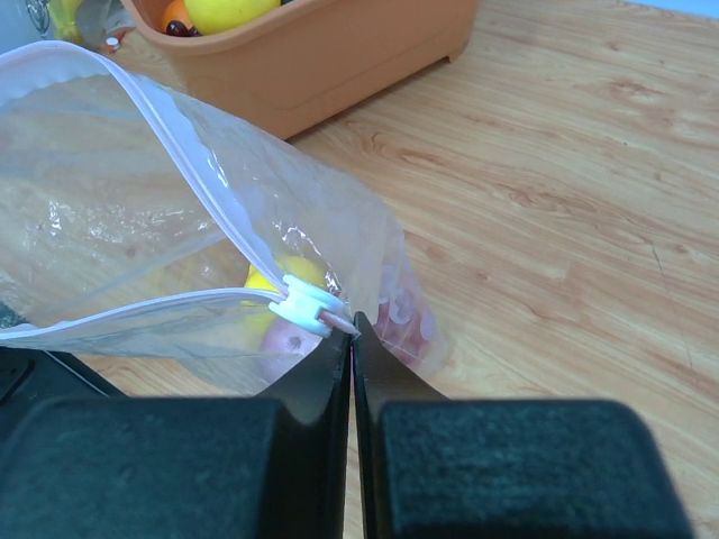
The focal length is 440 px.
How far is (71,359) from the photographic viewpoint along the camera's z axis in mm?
423

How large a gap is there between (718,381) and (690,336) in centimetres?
3.9

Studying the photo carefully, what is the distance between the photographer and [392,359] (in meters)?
0.101

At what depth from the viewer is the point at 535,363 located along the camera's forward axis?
0.369m

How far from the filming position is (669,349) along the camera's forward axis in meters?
0.360

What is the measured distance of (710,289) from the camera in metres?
0.378

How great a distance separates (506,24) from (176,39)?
1.383 feet

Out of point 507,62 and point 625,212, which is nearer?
point 625,212

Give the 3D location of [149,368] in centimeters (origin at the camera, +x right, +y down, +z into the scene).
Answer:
(-19.4, 9.6, 40.9)

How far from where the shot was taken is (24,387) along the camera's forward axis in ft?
1.356

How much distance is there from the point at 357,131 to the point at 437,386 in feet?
0.996

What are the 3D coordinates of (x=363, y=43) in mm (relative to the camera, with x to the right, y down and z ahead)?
(9, -223, 430)

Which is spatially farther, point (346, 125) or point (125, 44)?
point (125, 44)

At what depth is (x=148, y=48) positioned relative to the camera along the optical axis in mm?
634

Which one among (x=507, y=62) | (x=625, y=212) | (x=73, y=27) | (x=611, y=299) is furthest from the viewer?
(x=73, y=27)

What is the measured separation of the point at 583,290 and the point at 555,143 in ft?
0.570

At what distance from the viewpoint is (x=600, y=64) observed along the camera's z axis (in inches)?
20.15

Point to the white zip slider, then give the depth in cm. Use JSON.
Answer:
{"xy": [301, 305], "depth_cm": 9.2}
